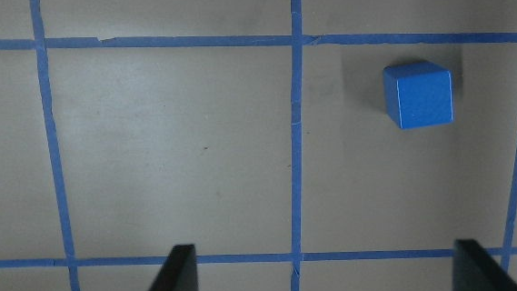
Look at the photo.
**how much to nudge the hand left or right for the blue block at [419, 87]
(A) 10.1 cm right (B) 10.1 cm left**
(A)

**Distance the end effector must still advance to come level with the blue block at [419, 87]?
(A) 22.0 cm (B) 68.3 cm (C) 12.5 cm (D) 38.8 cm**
(A)

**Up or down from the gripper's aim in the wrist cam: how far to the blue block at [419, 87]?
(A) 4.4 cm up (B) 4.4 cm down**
(A)

